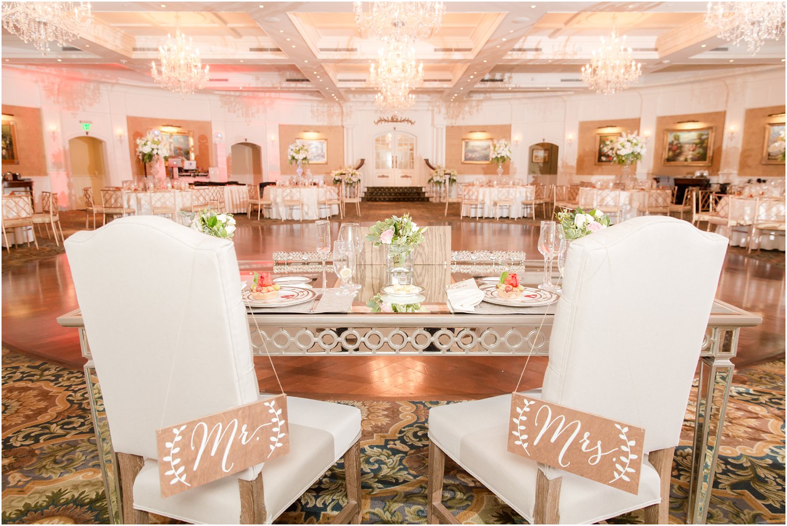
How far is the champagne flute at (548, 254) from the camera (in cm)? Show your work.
Edge pixels: (550, 220), (543, 289)
True span ≈ 30.8 cm
Span in pixels = √((550 − 543)² + (289 − 220)²) = 69 px
Focal length ≈ 490 px
Depth = focal length × true span / span in pixels = 490 × 30.8 / 69 = 218.7 cm
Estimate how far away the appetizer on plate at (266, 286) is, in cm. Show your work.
Edge pixels: (250, 287), (279, 287)
True span ≈ 11.3 cm
Span in pixels = 279 − 250 = 29 px
Depth = focal length × true span / span in pixels = 490 × 11.3 / 29 = 190.9 cm
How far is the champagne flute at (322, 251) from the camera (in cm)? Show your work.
Edge pixels: (322, 219), (324, 291)
True span ≈ 33.0 cm
Span in pixels = √((324 − 322)² + (291 − 219)²) = 72 px
Depth = focal length × true span / span in pixels = 490 × 33.0 / 72 = 224.6 cm
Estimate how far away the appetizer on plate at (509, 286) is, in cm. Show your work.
Edge pixels: (495, 286), (523, 286)
True span ≈ 10.7 cm
Span in pixels = 523 − 495 = 28 px
Depth = focal length × true span / span in pixels = 490 × 10.7 / 28 = 187.2 cm
